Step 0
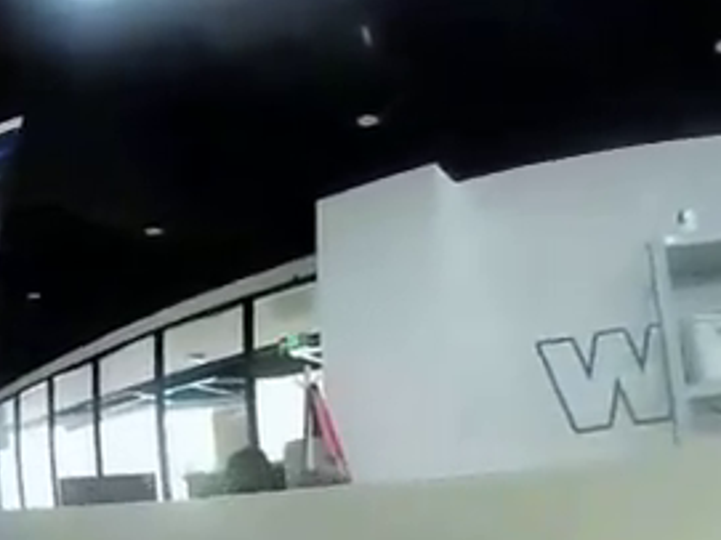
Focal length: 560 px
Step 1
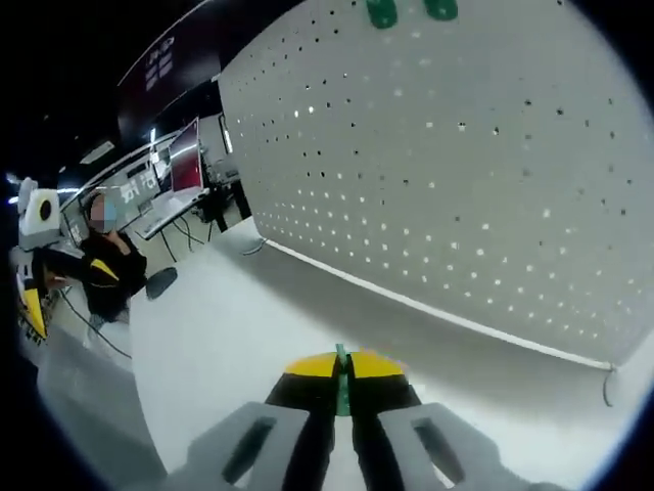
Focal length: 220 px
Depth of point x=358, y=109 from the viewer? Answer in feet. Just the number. 0.5
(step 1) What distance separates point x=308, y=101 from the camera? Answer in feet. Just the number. 0.6
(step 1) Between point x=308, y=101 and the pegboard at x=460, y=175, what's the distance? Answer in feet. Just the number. 0.6
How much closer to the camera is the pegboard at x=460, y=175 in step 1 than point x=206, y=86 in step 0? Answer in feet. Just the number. 7.6
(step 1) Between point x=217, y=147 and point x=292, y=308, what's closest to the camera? point x=292, y=308
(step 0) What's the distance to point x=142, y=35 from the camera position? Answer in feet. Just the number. 6.9
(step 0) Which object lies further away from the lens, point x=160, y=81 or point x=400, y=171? point x=400, y=171
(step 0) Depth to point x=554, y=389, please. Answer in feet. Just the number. 8.2
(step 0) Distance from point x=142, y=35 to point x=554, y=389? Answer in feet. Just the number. 8.1
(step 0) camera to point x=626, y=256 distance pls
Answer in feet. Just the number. 8.1
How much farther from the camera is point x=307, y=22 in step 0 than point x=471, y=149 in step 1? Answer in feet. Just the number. 6.7
